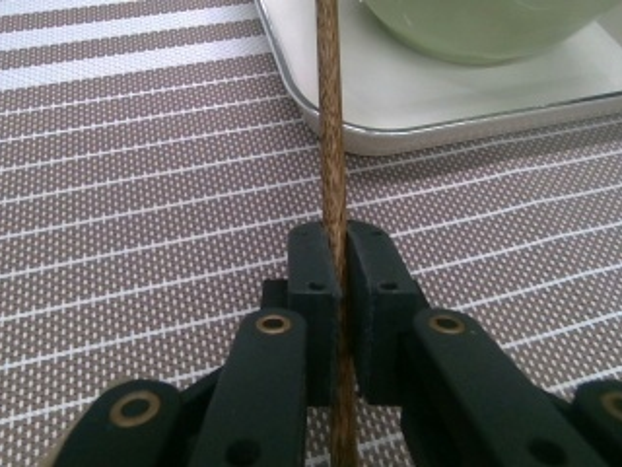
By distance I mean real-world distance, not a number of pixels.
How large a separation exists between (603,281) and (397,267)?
0.259ft

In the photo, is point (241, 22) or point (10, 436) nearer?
point (10, 436)

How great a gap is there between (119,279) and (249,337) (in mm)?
64

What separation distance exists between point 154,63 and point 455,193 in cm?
11.9

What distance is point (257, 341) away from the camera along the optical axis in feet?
0.220

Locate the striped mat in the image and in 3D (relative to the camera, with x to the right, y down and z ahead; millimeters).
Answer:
(74, 195), at (-73, -12, 126)

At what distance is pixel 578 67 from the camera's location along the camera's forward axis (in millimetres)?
167

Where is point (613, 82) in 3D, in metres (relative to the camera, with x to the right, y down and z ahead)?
(0.115, -0.057, 0.164)

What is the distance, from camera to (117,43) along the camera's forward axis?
16.1 centimetres

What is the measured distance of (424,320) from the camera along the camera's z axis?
7.3cm

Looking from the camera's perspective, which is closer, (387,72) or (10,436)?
(10,436)

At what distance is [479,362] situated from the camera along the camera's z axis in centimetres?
6.3

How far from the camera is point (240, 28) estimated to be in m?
0.170

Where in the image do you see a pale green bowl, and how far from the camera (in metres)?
[473,24], 0.136 metres

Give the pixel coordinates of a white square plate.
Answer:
[481,107]

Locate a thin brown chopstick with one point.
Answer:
[327,125]

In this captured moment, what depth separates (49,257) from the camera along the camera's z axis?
0.116m

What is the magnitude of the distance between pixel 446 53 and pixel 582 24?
0.043 metres

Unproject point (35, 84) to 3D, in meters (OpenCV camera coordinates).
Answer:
(-0.100, -0.054, 0.148)

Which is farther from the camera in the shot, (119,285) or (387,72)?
(387,72)

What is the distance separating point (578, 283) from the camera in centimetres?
12.4
